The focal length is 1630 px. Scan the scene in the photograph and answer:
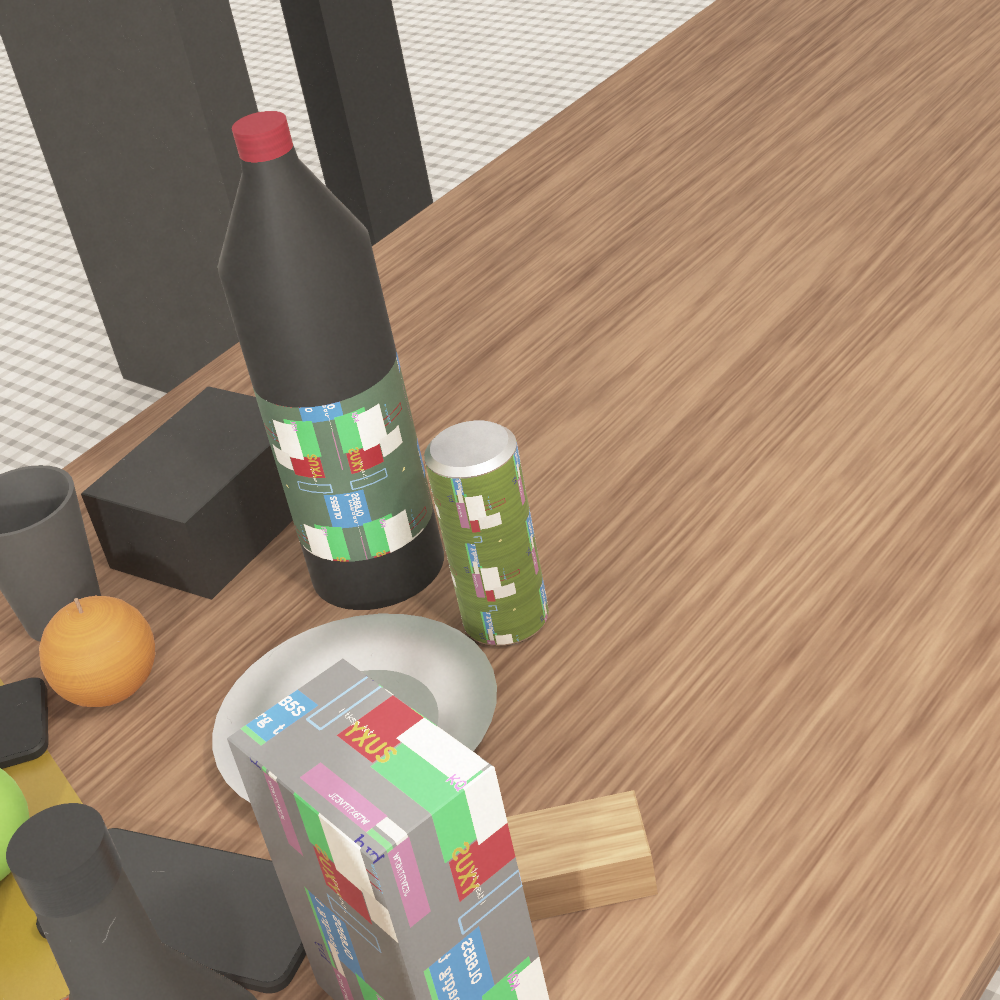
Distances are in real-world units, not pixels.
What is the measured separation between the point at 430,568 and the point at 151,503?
0.184 m

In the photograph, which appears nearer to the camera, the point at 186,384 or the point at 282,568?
the point at 282,568

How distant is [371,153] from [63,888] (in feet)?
7.647

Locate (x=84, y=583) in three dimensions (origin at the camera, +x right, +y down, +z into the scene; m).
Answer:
(-0.265, 0.053, 1.042)

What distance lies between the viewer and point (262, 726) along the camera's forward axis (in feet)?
2.305

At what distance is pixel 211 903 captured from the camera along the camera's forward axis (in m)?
0.844

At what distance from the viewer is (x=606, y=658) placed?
3.139ft

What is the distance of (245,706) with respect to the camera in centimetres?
95.5

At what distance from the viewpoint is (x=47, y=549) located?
100.6 centimetres

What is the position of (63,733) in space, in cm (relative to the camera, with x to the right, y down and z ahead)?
(-26.3, 14.1, 98.2)

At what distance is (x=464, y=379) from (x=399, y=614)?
28.7 cm

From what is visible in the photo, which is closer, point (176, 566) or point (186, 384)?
point (176, 566)

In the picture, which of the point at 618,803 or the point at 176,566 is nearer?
the point at 618,803

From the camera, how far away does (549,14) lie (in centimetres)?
380.5

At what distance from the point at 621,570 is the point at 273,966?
0.340 meters

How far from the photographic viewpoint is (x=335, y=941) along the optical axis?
735 millimetres

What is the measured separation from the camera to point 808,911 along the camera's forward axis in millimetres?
790

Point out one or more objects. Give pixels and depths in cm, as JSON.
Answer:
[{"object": "cup", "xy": [43, 548], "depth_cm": 100.4}]
